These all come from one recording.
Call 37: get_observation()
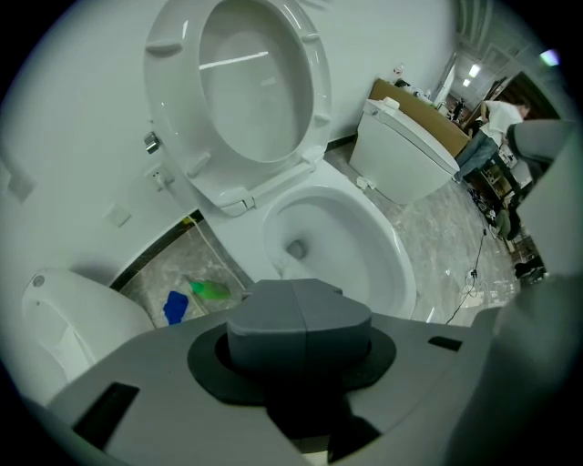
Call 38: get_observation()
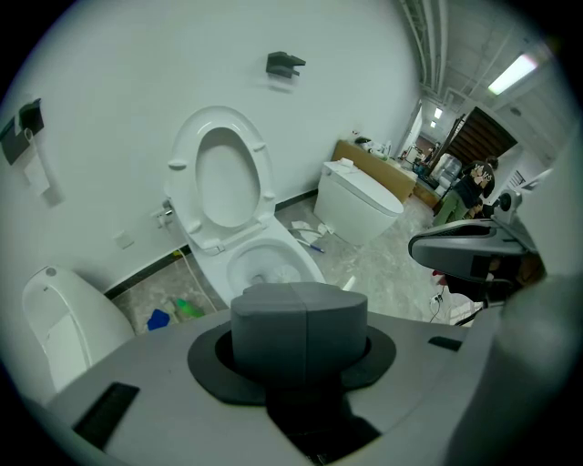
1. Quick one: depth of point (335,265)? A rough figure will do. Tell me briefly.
I'd estimate 1042 mm.
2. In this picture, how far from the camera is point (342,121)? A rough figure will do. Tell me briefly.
It's about 1034 mm away.
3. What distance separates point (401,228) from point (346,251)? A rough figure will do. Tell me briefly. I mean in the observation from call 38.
Best guess: 1096 mm.
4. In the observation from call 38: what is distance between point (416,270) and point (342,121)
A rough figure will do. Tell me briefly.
roughly 1640 mm
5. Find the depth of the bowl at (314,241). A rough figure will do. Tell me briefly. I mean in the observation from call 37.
Roughly 512 mm.
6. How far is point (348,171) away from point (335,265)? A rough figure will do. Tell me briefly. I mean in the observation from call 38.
Somewhere around 791 mm.
